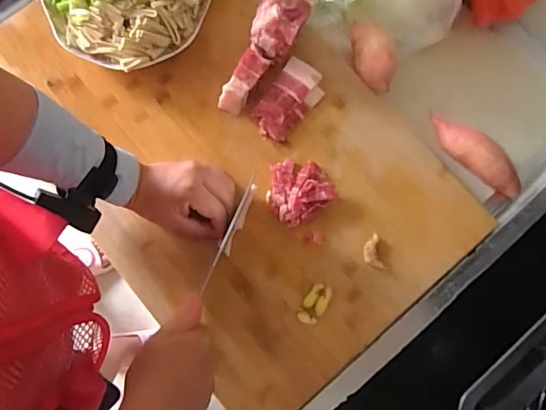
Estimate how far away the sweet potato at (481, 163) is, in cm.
56.5
